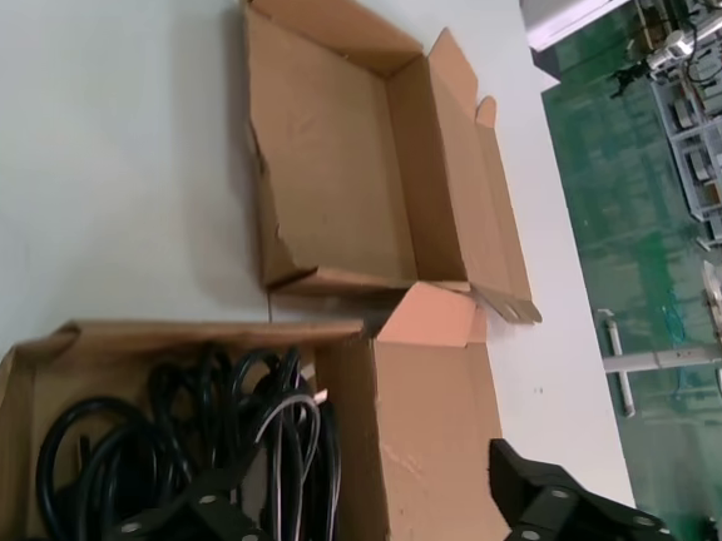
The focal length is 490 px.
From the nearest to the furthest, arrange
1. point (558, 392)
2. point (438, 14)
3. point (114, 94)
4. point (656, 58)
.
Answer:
point (114, 94) < point (558, 392) < point (438, 14) < point (656, 58)

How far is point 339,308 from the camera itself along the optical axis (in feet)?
1.23

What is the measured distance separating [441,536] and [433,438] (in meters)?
0.06

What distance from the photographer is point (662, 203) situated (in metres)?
3.53

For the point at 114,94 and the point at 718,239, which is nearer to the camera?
the point at 114,94

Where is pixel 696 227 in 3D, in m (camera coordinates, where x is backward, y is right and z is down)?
(-3.876, 2.685, -0.346)

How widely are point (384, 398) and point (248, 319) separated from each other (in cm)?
10.2

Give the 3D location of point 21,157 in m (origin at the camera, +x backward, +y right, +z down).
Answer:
(-0.255, -0.177, -0.059)

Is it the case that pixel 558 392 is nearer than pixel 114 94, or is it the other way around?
pixel 114 94

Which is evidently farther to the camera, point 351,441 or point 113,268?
point 351,441

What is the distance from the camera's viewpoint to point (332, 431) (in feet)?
0.92

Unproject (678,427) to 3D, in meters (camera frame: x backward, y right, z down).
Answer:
(-2.484, 1.632, 0.809)

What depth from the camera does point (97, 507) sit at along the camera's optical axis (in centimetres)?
20.2

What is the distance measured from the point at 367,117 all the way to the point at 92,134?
0.25 meters

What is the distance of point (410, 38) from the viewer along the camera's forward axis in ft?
1.49

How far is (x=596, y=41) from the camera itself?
3.61 metres

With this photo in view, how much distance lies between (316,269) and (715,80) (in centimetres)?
479.6

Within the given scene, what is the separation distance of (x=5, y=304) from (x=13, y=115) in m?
0.10

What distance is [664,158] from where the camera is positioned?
3894mm

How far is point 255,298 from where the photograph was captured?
1.077 feet

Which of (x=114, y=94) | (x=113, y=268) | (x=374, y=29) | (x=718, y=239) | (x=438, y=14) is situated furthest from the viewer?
(x=718, y=239)

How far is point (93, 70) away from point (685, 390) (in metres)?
3.22

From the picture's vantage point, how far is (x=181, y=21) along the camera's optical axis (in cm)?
34.7
